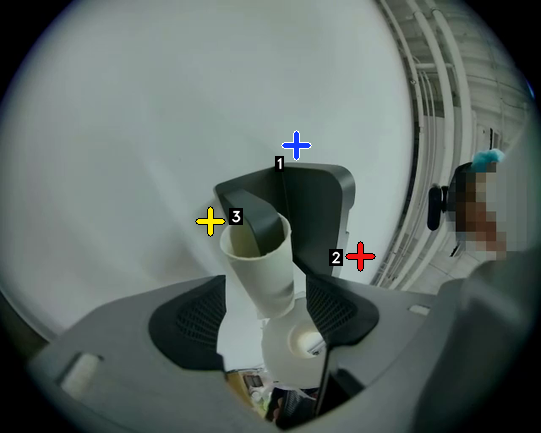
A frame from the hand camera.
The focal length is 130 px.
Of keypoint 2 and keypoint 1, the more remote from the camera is keypoint 2.
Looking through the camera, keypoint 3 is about 149 mm away.
